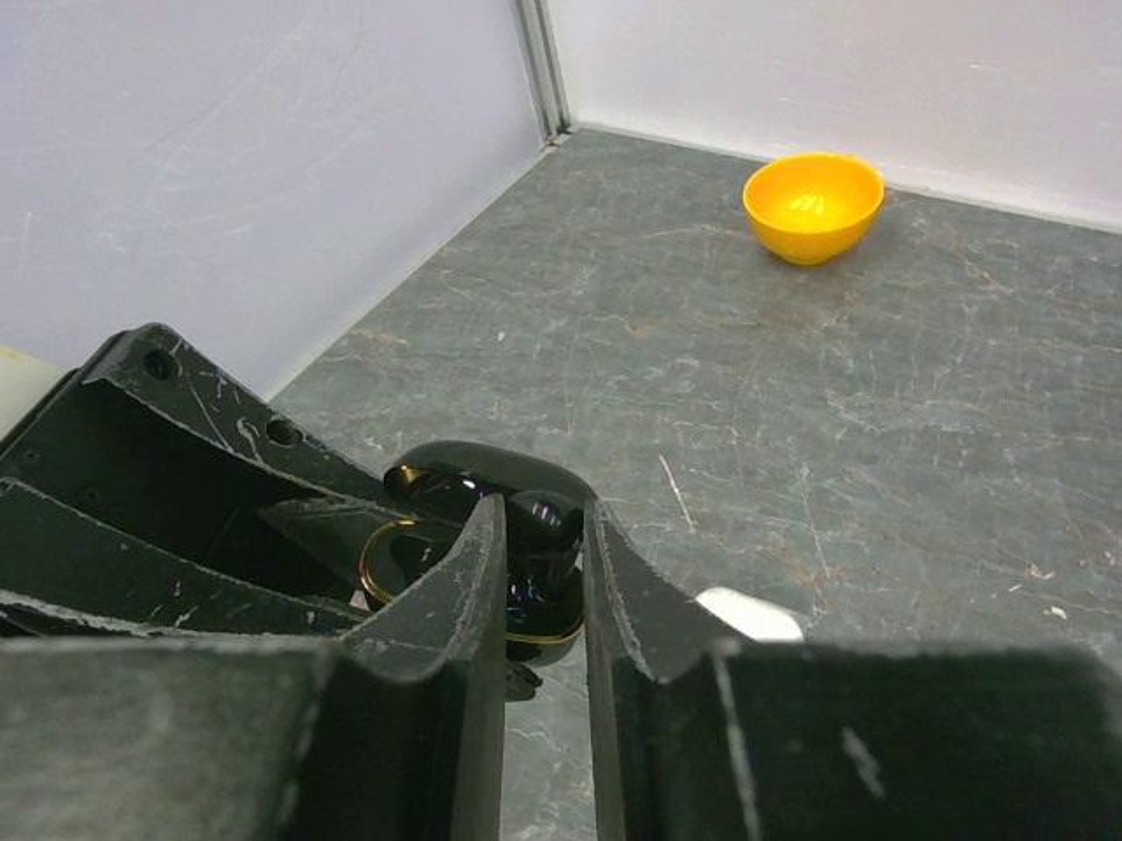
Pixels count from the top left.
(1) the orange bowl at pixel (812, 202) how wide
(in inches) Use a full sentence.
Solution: The breadth of the orange bowl at pixel (812, 202) is about 4.4 inches.
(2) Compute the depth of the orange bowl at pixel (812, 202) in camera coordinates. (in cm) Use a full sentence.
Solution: Measured from the camera, the orange bowl at pixel (812, 202) is 60.7 centimeters away.
